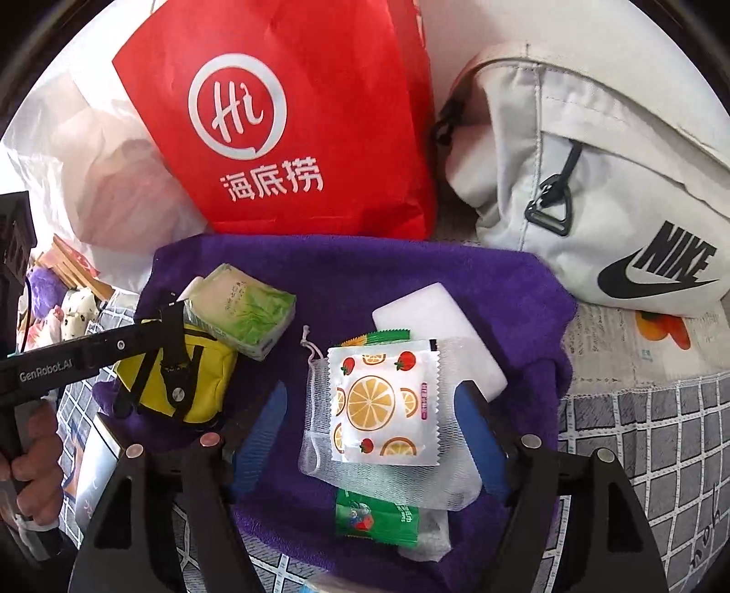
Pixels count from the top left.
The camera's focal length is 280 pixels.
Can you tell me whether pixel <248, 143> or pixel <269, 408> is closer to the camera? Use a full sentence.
Comparing how far pixel <248, 143> and pixel <269, 408> are from the camera, the nearer is pixel <269, 408>.

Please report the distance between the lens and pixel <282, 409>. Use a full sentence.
The image puts pixel <282, 409> at a depth of 10.2 centimeters.

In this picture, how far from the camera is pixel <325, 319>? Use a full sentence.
The image puts pixel <325, 319> at a depth of 21.1 centimeters.

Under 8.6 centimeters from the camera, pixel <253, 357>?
no

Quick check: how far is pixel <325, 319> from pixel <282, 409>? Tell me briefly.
Straight-line distance, pixel <325, 319> to pixel <282, 409>: 11.3 centimeters.

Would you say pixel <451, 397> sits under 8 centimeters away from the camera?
no

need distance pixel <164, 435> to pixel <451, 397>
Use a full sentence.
Going straight from pixel <164, 435> to pixel <451, 397> covers 19.6 centimeters.

